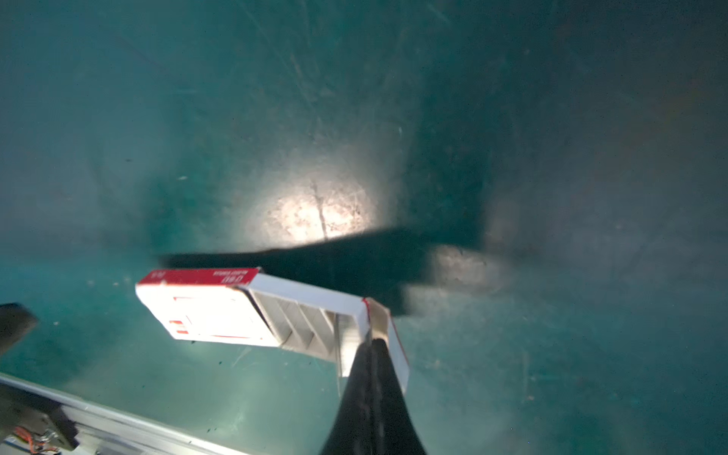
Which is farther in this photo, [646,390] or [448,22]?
[646,390]

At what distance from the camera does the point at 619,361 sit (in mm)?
100

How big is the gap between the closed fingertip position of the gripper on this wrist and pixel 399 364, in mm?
19

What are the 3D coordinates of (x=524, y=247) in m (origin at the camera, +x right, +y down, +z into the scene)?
(0.056, 0.012, 0.090)

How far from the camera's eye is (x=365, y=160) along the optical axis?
0.295 ft

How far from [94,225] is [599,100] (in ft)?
0.718

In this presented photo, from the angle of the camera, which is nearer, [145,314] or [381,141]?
[381,141]

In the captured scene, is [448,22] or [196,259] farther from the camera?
[196,259]

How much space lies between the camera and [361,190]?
0.310 ft

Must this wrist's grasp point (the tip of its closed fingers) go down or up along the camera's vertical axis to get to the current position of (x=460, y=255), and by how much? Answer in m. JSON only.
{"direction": "up", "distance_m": 0.034}

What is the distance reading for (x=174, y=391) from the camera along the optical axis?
0.189 meters

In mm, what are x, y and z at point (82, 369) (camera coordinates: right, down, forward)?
(-230, 121, 207)

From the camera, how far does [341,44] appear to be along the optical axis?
77 millimetres

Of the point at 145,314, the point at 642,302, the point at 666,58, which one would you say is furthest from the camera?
the point at 145,314

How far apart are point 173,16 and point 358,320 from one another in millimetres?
115

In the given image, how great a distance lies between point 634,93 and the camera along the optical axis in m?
0.067

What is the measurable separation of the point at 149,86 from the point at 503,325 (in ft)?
0.537

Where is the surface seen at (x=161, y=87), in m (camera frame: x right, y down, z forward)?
(-0.077, -0.043, 0.095)

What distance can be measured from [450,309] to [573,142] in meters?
0.071

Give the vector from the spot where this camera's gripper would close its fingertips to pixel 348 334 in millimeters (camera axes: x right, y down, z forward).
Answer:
(-6, -5, 4)

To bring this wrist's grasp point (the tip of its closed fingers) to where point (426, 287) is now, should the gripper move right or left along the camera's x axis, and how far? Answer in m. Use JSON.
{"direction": "right", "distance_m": 0.026}

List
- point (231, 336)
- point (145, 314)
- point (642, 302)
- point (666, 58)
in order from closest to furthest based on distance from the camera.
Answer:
point (666, 58), point (642, 302), point (231, 336), point (145, 314)

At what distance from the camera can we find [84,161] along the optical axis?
0.388 feet

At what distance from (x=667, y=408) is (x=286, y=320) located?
0.159m

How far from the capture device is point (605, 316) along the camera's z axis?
9.4 cm

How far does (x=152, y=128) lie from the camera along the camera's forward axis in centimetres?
10.3

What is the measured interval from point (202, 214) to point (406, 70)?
103 mm
